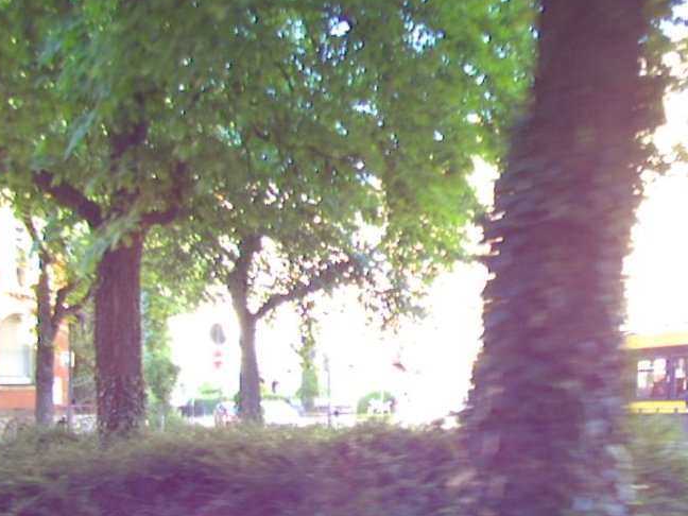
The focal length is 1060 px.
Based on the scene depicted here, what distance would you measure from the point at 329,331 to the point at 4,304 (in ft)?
56.8

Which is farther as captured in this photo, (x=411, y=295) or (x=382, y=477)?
(x=411, y=295)

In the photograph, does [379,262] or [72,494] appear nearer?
[72,494]

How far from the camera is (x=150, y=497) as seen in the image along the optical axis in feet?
24.2

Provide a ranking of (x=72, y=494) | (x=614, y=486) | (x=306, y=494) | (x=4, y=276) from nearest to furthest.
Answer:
(x=614, y=486) < (x=306, y=494) < (x=72, y=494) < (x=4, y=276)

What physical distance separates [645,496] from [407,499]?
2.75 m

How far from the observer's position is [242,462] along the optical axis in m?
6.69

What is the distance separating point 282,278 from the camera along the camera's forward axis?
2306cm

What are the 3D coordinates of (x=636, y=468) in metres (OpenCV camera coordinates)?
(1.21, 0.84, 4.25)

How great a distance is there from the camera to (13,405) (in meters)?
37.0

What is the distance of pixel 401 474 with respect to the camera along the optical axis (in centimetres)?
687

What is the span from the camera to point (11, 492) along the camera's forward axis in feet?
22.0

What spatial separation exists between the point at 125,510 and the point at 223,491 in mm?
694

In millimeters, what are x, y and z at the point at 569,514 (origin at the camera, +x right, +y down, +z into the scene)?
(919, 1005, 4163)

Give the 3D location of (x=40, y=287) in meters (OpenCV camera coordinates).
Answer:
(-9.40, 0.95, 33.99)

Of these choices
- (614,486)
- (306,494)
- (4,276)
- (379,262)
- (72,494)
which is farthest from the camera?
(4,276)

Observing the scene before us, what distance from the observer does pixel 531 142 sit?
4.55 metres

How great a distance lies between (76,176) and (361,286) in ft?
44.3

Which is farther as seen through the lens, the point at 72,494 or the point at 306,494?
the point at 72,494

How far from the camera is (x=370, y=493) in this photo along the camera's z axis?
6.88 m

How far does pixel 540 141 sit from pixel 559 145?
91mm

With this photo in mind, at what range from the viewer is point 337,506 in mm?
6399

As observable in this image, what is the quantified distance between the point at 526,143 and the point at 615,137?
40 centimetres
